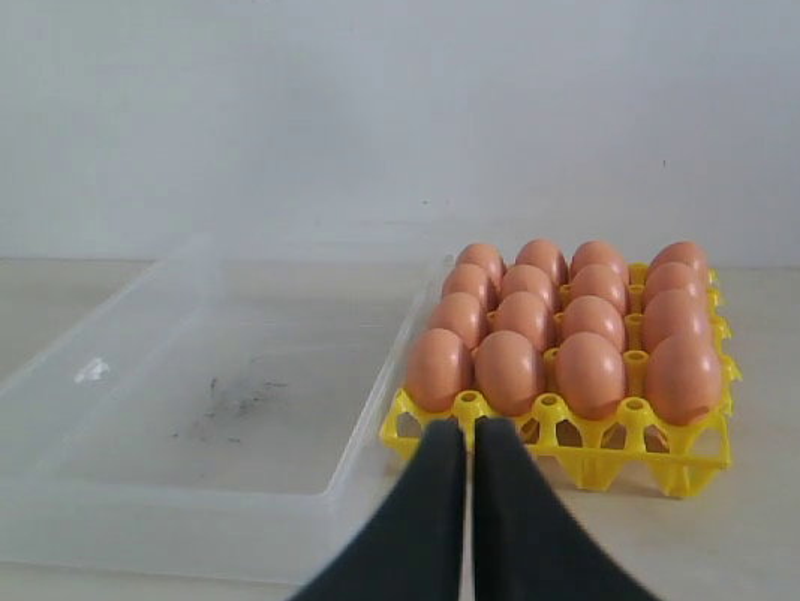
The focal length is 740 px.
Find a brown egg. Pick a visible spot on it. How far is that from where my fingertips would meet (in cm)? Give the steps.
Where the fingertips would meet: at (473, 469), depth ≈ 12.0 cm
Brown egg: at (511, 372), depth ≈ 42.4 cm
Ahead = object depth − fingertip depth = 42.4 − 12.0 = 30.4 cm
Right of the fingertips ≈ 2.0 cm
Down from the fingertips ≈ 2.5 cm
Distance = √(ahead² + right² + down²) = √(30.4² + 2.0² + 2.5²) = 30.6 cm
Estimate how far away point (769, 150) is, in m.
0.62
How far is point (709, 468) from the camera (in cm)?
39.7
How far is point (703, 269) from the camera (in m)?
0.54
